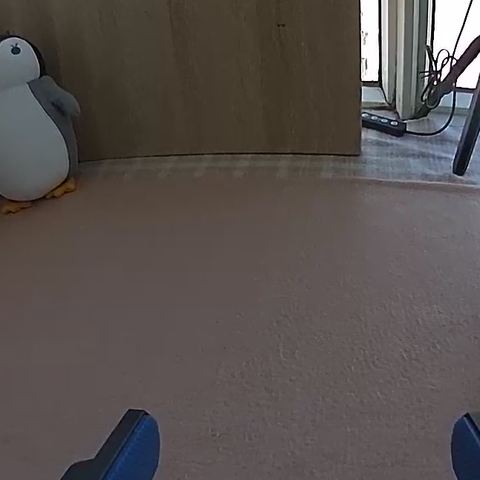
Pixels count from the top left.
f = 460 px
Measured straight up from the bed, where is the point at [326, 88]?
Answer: ~78 millimetres
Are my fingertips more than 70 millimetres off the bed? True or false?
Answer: True
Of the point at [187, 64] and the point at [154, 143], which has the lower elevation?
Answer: The point at [154, 143]
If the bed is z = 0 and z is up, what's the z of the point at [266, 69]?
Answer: ~100 millimetres
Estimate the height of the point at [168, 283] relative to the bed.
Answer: ~0 millimetres
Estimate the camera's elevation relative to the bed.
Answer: ~269 millimetres
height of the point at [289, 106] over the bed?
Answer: ~56 millimetres
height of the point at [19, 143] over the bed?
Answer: ~87 millimetres
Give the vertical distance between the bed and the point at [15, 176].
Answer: ~50 millimetres
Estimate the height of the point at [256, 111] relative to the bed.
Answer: ~51 millimetres
